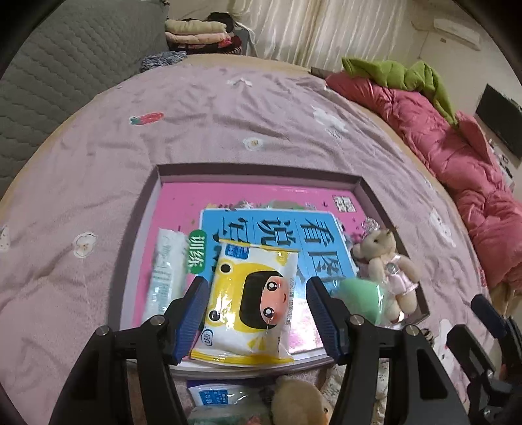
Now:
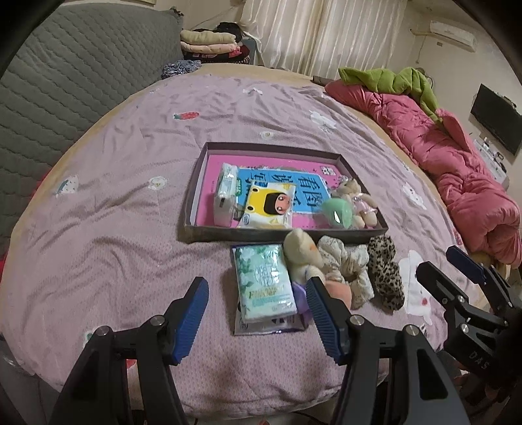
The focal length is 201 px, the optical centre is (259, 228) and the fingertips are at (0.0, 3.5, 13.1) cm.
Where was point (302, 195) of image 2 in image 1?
[308, 262]
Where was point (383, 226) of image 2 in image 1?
[423, 311]
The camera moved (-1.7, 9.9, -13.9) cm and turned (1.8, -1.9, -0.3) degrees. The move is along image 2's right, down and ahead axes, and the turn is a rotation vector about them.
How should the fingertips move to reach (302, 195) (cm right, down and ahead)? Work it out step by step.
In image 1: (308, 262)
Lens distortion: small
Without the rotation = (308, 262) rotated by (-1.8, 1.9, 0.3) degrees = (315, 269)
Parallax in y = 269 - 195 = 74 px
Pixels from centre = 269 - 228 = 41 px
Depth = (focal length * move down - pixels from centre * move ahead) / parallax = (201 * 9.9 - 41 * (-13.9)) / 74 = (1989.9 - (-569.9)) / 74 = 2559.8 / 74 = 34.6 cm
Right of the camera ~ 7.7 cm
Down from the camera ~ -5.8 cm
Offset = (right, down, depth) - fingertips = (7.7, -5.8, 34.6) - (0.0, 3.5, 13.1) = (7.7, -9.3, 21.5) cm
Would closing now pinch that exact spot? no
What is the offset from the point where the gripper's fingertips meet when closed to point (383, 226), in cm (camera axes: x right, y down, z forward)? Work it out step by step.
In image 1: (423, 311)
Lens distortion: too large to triangulate
Estimated depth ~ 28.4 cm
Right of the camera ~ 20.5 cm
Down from the camera ~ -0.4 cm
Offset = (right, down, depth) - fingertips = (20.5, -0.4, 28.4) - (0.0, 3.5, 13.1) = (20.5, -3.9, 15.3) cm
Would closing now pinch that exact spot? no
